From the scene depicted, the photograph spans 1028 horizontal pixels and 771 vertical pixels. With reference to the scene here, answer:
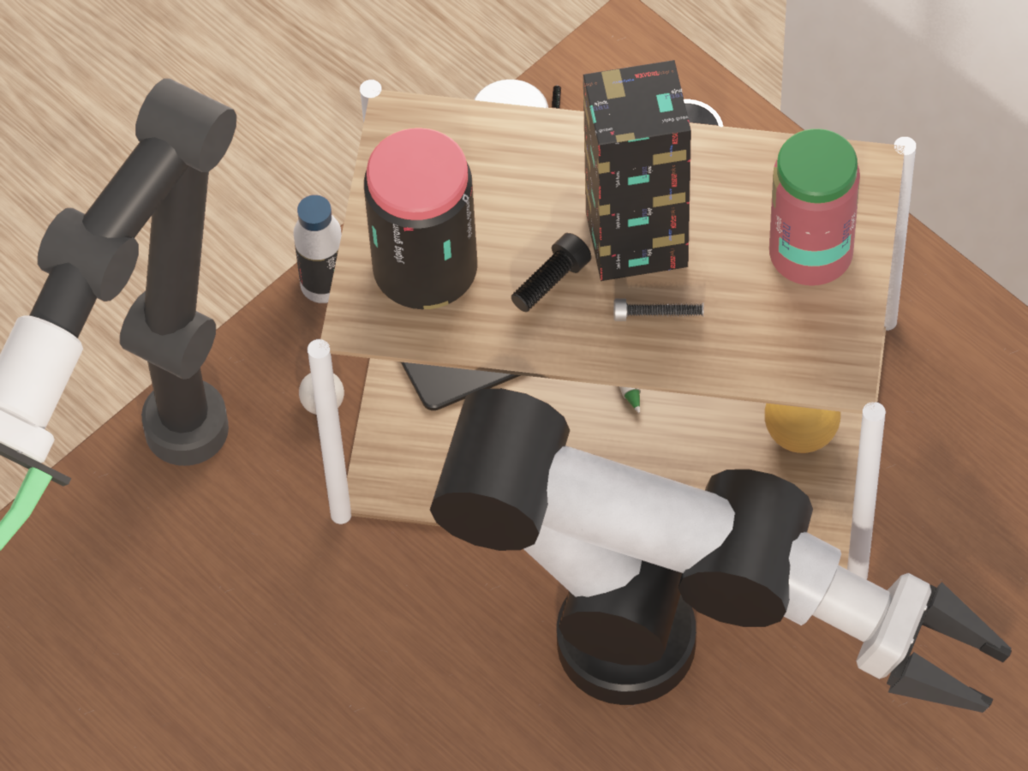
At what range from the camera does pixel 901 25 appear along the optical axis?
3.943 m

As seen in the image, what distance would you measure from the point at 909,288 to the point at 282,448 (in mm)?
582

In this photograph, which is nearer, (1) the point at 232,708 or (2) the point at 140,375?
(1) the point at 232,708

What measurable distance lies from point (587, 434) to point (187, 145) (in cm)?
51.4

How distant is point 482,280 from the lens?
128.63 inches

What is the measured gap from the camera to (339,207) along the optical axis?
4406 mm

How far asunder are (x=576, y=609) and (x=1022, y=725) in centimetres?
40.2

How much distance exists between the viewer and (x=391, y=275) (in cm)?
321.7

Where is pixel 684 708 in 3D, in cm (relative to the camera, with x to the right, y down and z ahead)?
(14.5, 27.4, 338.0)

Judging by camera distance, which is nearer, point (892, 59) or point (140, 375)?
point (892, 59)

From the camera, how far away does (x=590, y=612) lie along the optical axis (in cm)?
326.6

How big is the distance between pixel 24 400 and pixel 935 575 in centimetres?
81.2

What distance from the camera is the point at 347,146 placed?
444.7 cm

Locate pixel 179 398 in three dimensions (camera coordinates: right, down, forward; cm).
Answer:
(-28.9, 1.1, 343.8)

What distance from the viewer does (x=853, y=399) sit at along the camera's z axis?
10.502 feet

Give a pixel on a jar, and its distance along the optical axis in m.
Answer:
(421, 218), 3.136 m

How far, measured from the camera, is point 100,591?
11.321 feet

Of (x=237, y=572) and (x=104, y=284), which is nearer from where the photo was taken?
(x=104, y=284)
